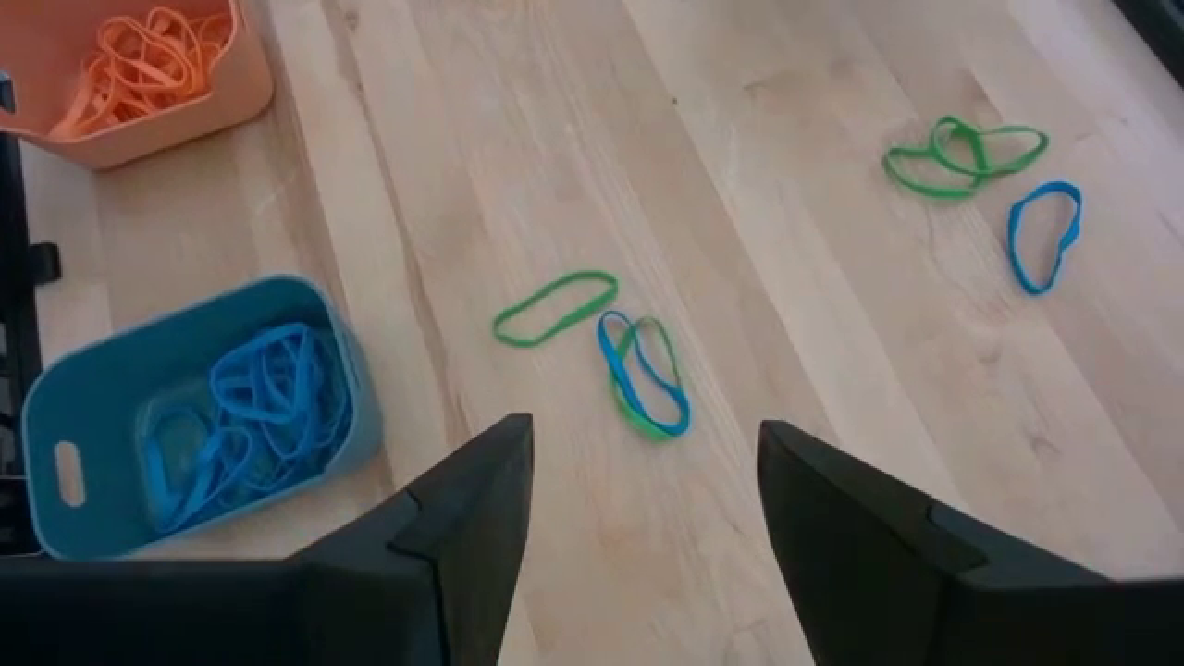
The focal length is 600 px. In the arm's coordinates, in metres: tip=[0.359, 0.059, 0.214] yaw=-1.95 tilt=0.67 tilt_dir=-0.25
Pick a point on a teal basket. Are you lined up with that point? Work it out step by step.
Teal basket: pixel (97, 394)
Going straight down, the gripper lands at: (655, 494)
Error right in the image ≈ -0.286 m
Error up in the image ≈ 0.046 m
Image right, in the arm's axes = (cos(yaw), sin(yaw)) = (cos(-1.95), sin(-1.95)) = (-0.370, -0.929)
Image up, in the arm's axes = (-sin(yaw), cos(yaw)) = (0.929, -0.370)
Move = error right · image right + error up · image up = -0.286 · (-0.370, -0.929) + 0.046 · (0.929, -0.370) = (0.149, 0.249) m
Target = tip + move = (0.359, 0.059) + (0.149, 0.249) = (0.508, 0.308) m
Distance to move = √(0.149² + 0.249²) = 0.290 m
Lined up (within 0.02 m)? 0.290 ≥ 0.02, so no
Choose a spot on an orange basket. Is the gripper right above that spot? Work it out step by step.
Orange basket: pixel (178, 123)
Going straight down, the gripper lands at: (655, 494)
Error right in the image ≈ -0.288 m
Error up in the image ≈ 0.220 m
Image right, in the arm's axes = (cos(yaw), sin(yaw)) = (cos(-1.95), sin(-1.95)) = (-0.370, -0.929)
Image up, in the arm's axes = (-sin(yaw), cos(yaw)) = (0.929, -0.370)
Move = error right · image right + error up · image up = -0.288 · (-0.370, -0.929) + 0.220 · (0.929, -0.370) = (0.311, 0.186) m
Target = tip + move = (0.359, 0.059) + (0.311, 0.186) = (0.670, 0.245) m
Distance to move = √(0.311² + 0.186²) = 0.362 m
Lined up (within 0.02 m)? 0.362 ≥ 0.02, so no
